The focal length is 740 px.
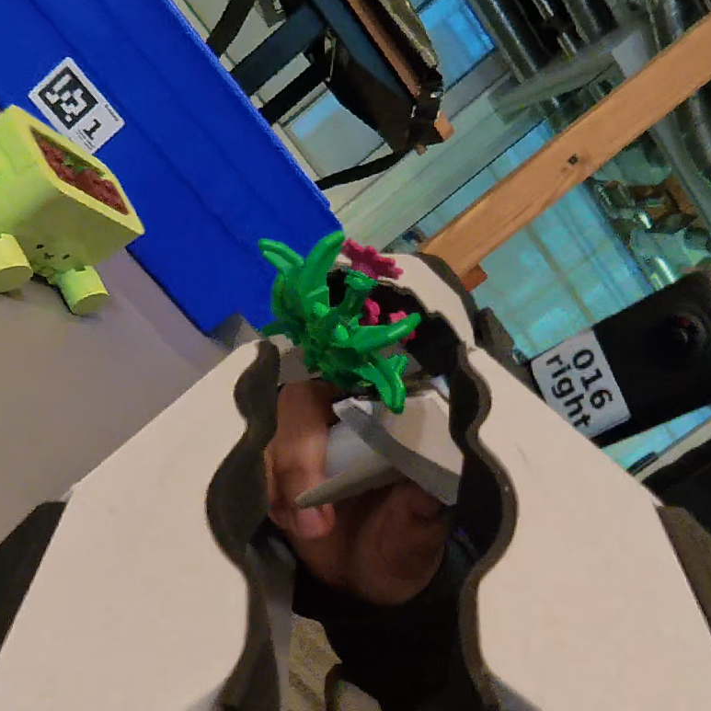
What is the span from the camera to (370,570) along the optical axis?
27.6 cm

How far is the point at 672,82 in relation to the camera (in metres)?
2.852

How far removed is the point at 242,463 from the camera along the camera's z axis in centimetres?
10.1

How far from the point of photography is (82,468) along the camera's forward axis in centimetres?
22.5

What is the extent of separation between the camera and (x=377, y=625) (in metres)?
0.313

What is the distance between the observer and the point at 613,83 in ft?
14.934
